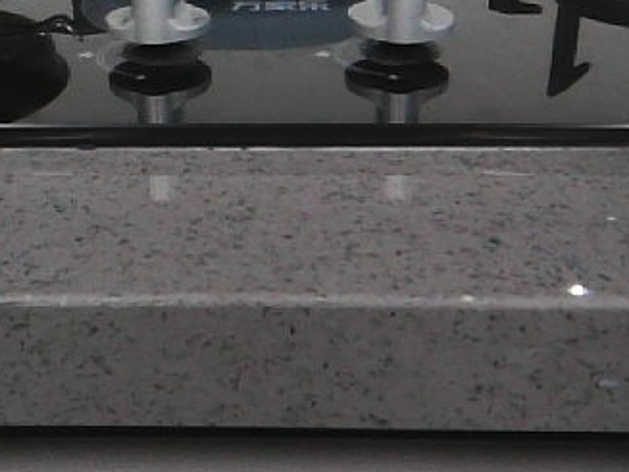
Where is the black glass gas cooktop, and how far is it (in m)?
(79, 51), 0.843 m
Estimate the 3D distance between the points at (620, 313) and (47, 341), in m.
0.143
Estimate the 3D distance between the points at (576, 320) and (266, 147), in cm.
11.7
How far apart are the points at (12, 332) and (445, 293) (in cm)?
10.9
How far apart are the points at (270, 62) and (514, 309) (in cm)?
62.5
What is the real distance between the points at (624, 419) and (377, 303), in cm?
7.3
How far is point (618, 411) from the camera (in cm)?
24.4
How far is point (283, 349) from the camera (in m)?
0.239
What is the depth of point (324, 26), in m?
0.448
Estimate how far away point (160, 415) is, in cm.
24.8
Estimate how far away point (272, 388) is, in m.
0.244
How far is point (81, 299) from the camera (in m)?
0.236
